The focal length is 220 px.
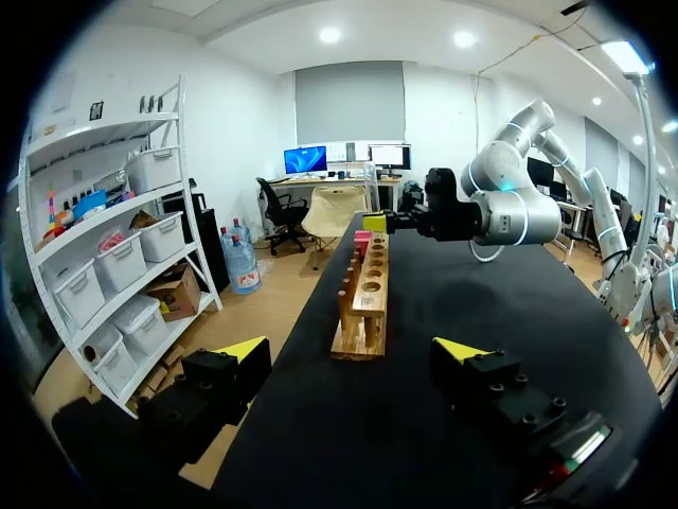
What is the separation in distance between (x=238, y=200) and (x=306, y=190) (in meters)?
0.91

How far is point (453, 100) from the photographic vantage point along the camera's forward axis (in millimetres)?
2219

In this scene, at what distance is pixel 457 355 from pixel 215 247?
1.96m

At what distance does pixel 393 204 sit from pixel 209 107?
2300 millimetres

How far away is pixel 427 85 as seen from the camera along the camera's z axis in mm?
2207

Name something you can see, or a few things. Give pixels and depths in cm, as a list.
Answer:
- rack [362,298]: 24.8 cm

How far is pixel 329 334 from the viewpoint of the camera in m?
0.31

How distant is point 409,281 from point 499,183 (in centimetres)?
27.3

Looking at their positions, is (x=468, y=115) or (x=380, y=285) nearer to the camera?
(x=380, y=285)

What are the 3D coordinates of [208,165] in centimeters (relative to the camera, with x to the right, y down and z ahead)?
(-136.7, -90.2, 171.1)

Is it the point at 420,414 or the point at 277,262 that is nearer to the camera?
the point at 420,414

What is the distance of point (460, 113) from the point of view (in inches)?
90.07

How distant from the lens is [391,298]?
38.4 centimetres

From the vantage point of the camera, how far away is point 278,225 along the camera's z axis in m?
2.25

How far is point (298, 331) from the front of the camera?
12.41 inches

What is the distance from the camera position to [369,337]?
10.28 inches

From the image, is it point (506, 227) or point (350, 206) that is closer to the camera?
point (506, 227)

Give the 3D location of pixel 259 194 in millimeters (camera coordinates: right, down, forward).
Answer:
(-1185, -847, 2679)
